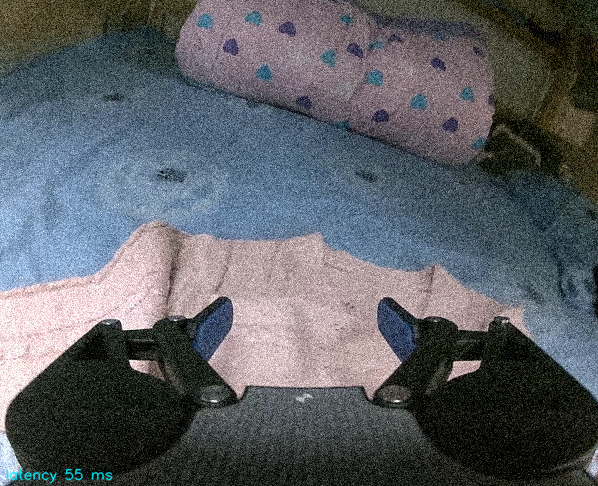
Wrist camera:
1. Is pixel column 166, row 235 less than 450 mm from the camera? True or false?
true
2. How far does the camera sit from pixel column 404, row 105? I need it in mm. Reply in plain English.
About 649 mm.
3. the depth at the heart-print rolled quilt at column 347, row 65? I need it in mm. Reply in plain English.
Depth: 622 mm.
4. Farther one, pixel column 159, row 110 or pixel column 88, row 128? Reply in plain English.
Pixel column 159, row 110, by depth.
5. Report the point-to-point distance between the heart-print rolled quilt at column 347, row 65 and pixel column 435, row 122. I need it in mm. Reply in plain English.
About 256 mm apart.
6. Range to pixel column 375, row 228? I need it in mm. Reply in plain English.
It's about 425 mm away.
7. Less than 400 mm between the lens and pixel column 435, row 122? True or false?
false
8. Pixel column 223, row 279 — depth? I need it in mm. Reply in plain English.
Maybe 276 mm.
